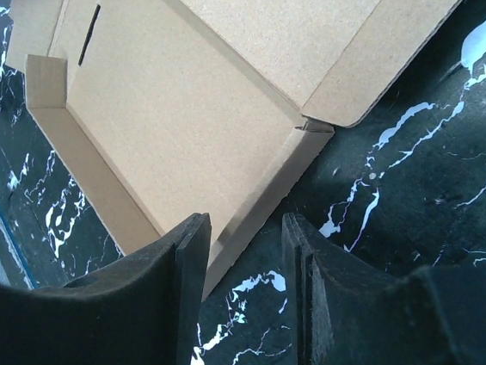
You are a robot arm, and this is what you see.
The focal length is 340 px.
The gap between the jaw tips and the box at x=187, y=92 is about 9.2 cm.
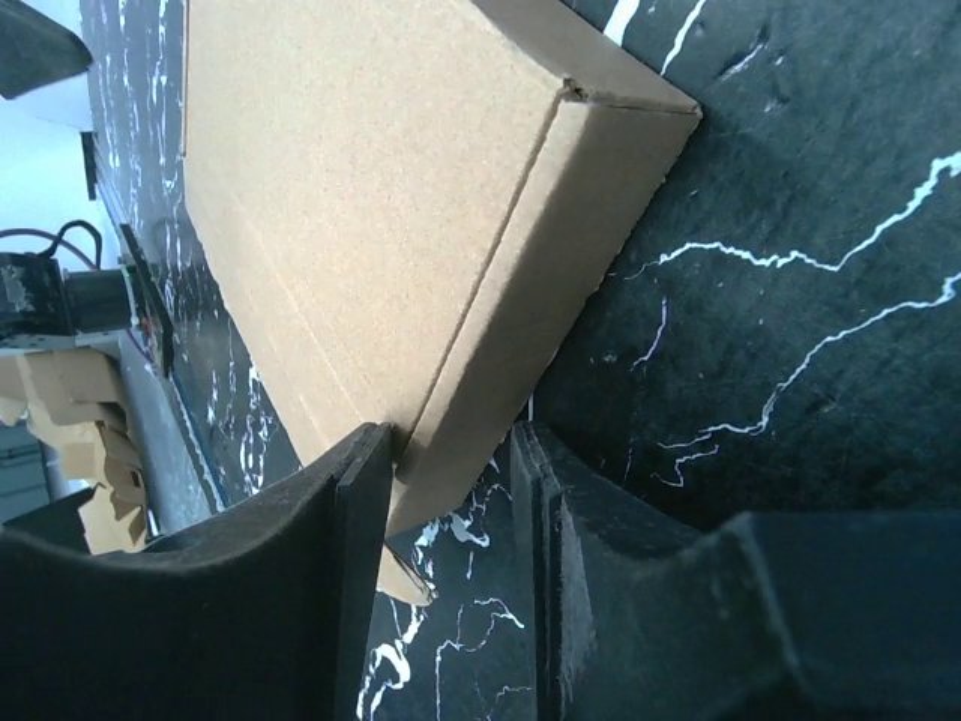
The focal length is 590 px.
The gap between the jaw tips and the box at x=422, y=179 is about 6.3 cm.
